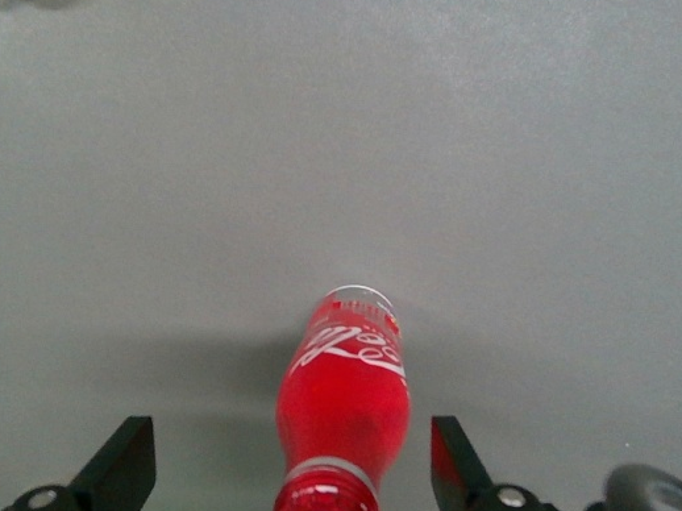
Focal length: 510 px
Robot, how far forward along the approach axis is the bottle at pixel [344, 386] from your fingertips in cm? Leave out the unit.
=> 0.7
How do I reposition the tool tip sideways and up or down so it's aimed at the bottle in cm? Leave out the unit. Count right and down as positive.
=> (+1.8, -1.1)
